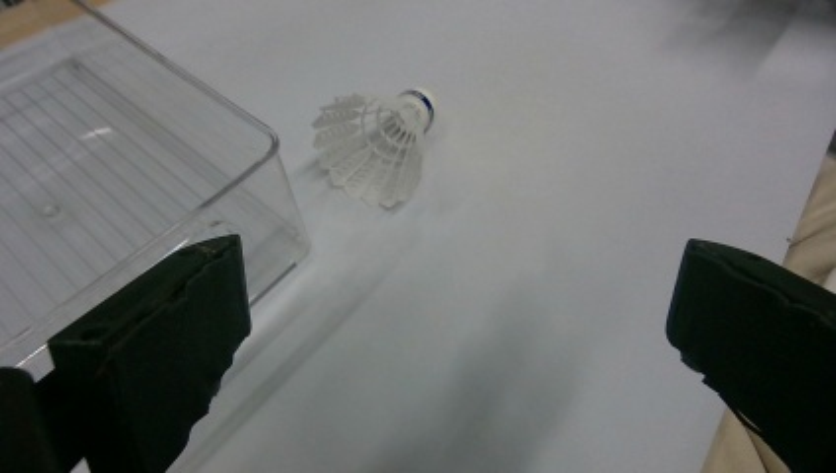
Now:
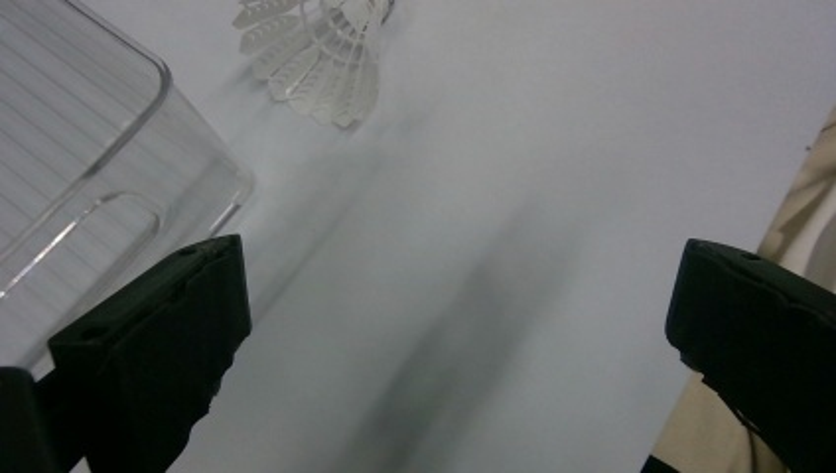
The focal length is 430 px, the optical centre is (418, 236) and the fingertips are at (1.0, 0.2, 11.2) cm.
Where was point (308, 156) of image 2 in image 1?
[357, 229]
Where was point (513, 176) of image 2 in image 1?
[531, 250]
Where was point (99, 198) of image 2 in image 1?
[209, 223]
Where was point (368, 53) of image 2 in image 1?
[412, 153]
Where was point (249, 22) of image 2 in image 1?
[323, 125]
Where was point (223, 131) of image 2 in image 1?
[298, 198]
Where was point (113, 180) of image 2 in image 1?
[220, 212]
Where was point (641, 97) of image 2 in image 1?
[641, 193]
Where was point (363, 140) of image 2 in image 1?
[404, 219]
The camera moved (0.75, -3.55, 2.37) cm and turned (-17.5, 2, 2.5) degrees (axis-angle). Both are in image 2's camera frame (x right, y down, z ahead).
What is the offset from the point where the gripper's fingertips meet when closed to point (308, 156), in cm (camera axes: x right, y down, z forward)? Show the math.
In image 1: (357, 229)
Lens distortion: small
Corrected for the turn = (357, 229) rotated by (17.5, -2, -2.5) degrees = (335, 96)
Parallax in y = 96 − 156 = -60 px
Pixels from centre = 96 − 236 = -140 px
Depth = (focal length × move down − pixels from centre × move ahead) ÷ parallax = (430 × (-3.55) − (-140) × 2.37) ÷ (-60) = (-1526.5 − (-331.8)) ÷ (-60) = -1194.7 ÷ (-60) = 19.9 cm
Right of the camera = (x − centre x) × depth ÷ focal length = (308 − 418) × 19.9 ÷ 430 = -5.1 cm
Down from the camera = (y − centre y) × depth ÷ focal length = (156 − 236) × 19.9 ÷ 430 = -3.7 cm
From the fingertips = (right, down, depth) − fingertips = (-5.1, -3.7, 19.9) − (1.0, 0.2, 11.2) = (-6.1, -3.9, 8.7) cm
Would the fingertips close on that exact spot? no
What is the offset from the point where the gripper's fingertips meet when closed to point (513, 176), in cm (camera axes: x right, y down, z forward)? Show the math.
In image 1: (531, 250)
Lens distortion: small
Corrected for the turn = (531, 250) rotated by (17.5, -2, -2.5) degrees = (517, 111)
Parallax in y = 111 − 176 = -65 px
Pixels from centre = 111 − 236 = -125 px
Depth = (focal length × move down − pixels from centre × move ahead) ÷ parallax = (430 × (-3.55) − (-125) × 2.37) ÷ (-65) = (-1526.5 − (-296.25)) ÷ (-65) = -1230.25 ÷ (-65) = 18.9 cm
Right of the camera = (x − centre x) × depth ÷ focal length = (513 − 418) × 18.9 ÷ 430 = 4.2 cm
Down from the camera = (y − centre y) × depth ÷ focal length = (176 − 236) × 18.9 ÷ 430 = -2.6 cm
From the fingertips = (right, down, depth) − fingertips = (4.2, -2.6, 18.9) − (1.0, 0.2, 11.2) = (3.2, -2.8, 7.7) cm
Would the fingertips close on that exact spot? no
